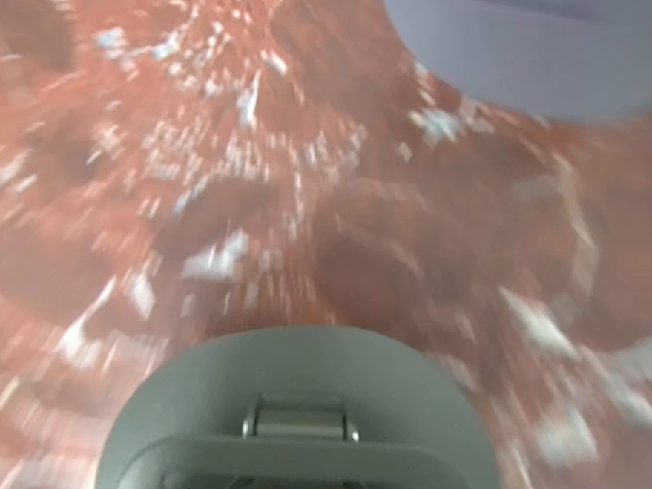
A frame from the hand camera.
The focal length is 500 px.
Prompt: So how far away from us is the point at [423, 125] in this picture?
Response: Approx. 12.3 cm

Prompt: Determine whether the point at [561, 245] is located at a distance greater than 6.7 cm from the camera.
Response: Yes

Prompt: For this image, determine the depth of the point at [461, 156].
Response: Approx. 12.3 cm

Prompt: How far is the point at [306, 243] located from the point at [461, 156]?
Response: Approx. 4.1 cm

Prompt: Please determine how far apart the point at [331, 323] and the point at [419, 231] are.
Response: Approx. 2.9 cm

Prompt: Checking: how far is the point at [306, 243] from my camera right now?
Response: Approx. 12.3 cm

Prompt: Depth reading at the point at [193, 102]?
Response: Approx. 12.4 cm

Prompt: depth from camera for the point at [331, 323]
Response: Approx. 12.3 cm

